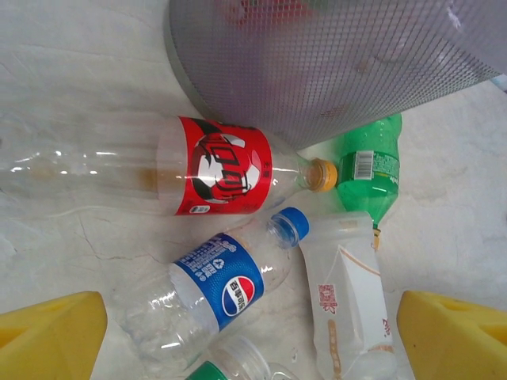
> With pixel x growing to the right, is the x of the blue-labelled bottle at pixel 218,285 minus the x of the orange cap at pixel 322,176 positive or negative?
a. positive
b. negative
b.
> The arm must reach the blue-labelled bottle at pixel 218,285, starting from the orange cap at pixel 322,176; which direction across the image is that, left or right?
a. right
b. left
b.
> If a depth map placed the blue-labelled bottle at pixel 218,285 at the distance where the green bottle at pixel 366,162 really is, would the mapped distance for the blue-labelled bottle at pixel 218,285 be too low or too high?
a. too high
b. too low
a.
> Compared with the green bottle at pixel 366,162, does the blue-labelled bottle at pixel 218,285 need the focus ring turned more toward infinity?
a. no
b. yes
a.
